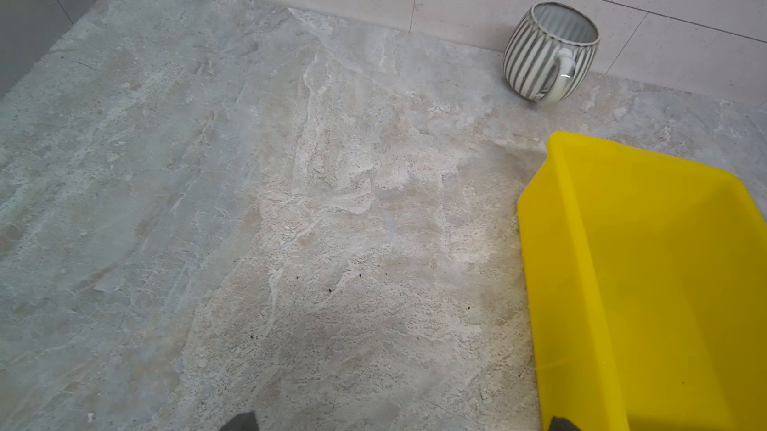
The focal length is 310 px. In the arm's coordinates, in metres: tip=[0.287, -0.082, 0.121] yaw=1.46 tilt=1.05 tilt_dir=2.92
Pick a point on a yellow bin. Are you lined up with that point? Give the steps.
Yellow bin: at (691, 363)
Where the gripper would land if lowered vertically: (377, 429)
Offset right in the picture: about 0.254 m
Offset up in the picture: about 0.045 m
Picture right, in the arm's axes = (cos(yaw), sin(yaw)) = (cos(1.46), sin(1.46)) = (0.111, 0.994)
Picture up, in the arm's axes = (-sin(yaw), cos(yaw)) = (-0.994, 0.111)
Move = offset right * picture right + offset up * picture up = 0.254 * (0.111, 0.994) + 0.045 * (-0.994, 0.111) = (-0.017, 0.257) m
New position = tip + move = (0.287, -0.082) + (-0.017, 0.257) = (0.270, 0.175) m
Length of the move = sqrt((-0.017)^2 + 0.257^2) = 0.258 m
Lined up (within 0.02 m)? 0.258 >= 0.02, so no
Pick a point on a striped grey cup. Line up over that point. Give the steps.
Striped grey cup: at (553, 42)
Where the gripper would land if lowered vertically: (377, 429)
Offset right in the picture: about 0.155 m
Offset up in the picture: about 0.323 m
Picture right, in the arm's axes = (cos(yaw), sin(yaw)) = (cos(1.46), sin(1.46)) = (0.111, 0.994)
Picture up, in the arm's axes = (-sin(yaw), cos(yaw)) = (-0.994, 0.111)
Move = offset right * picture right + offset up * picture up = 0.155 * (0.111, 0.994) + 0.323 * (-0.994, 0.111) = (-0.304, 0.190) m
New position = tip + move = (0.287, -0.082) + (-0.304, 0.190) = (-0.017, 0.108) m
Length of the move = sqrt((-0.304)^2 + 0.190^2) = 0.358 m
Lined up before moving (within 0.02 m)? 0.358 >= 0.02, so no
